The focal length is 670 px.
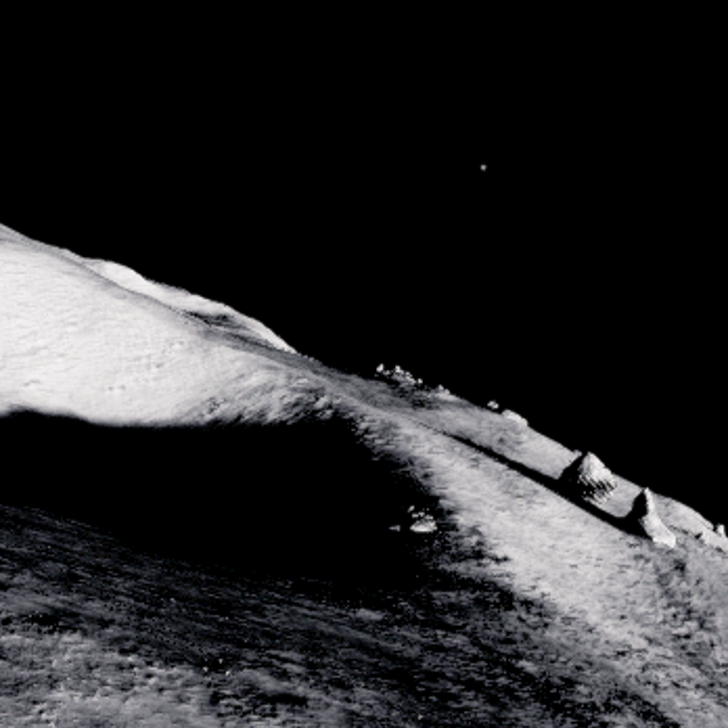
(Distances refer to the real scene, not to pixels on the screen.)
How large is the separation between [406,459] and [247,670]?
6343 cm

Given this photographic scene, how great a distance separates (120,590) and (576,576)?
5693cm

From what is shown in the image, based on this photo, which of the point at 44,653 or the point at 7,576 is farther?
the point at 7,576

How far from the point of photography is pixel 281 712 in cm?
806

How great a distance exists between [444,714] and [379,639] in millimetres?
5154

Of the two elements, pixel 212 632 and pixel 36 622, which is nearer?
pixel 36 622

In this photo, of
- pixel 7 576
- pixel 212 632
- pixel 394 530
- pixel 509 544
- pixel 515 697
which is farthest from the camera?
pixel 509 544

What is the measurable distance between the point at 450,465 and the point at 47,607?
69.3 metres

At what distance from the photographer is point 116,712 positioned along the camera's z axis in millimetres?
6411

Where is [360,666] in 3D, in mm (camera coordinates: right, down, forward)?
(-29, 6005, 12689)

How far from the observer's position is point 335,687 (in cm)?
1035

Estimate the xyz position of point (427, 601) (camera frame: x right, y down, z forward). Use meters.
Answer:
(2.88, 10.60, 28.53)

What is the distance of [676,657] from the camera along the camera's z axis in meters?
46.1

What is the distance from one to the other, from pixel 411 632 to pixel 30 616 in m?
14.2

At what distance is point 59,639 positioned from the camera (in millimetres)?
7405

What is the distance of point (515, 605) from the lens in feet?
118

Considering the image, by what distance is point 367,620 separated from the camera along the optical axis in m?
18.8

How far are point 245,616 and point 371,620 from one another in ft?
23.4

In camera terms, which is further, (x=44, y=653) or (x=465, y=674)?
(x=465, y=674)

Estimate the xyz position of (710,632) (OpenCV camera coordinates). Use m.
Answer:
(33.27, 26.02, 60.78)

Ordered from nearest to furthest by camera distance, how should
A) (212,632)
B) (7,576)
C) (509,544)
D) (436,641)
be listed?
(7,576) < (212,632) < (436,641) < (509,544)

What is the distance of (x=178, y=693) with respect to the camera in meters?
7.37

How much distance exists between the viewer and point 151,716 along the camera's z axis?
6621 millimetres
